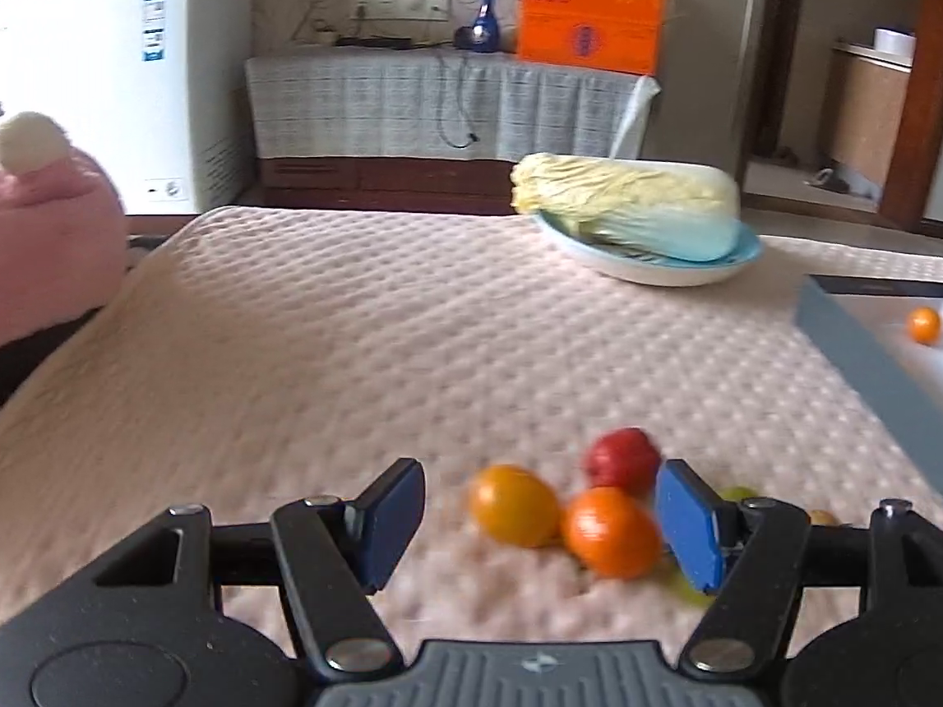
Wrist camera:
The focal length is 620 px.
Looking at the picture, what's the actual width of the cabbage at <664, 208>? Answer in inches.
2.8 in, roughly.

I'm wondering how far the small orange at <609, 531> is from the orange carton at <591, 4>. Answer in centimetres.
Close to 167.5 cm.

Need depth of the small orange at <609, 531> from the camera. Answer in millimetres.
223 mm.

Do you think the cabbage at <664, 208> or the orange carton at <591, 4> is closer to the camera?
It looks like the cabbage is nearer.

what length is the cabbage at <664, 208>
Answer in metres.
I'd guess 0.198 m.

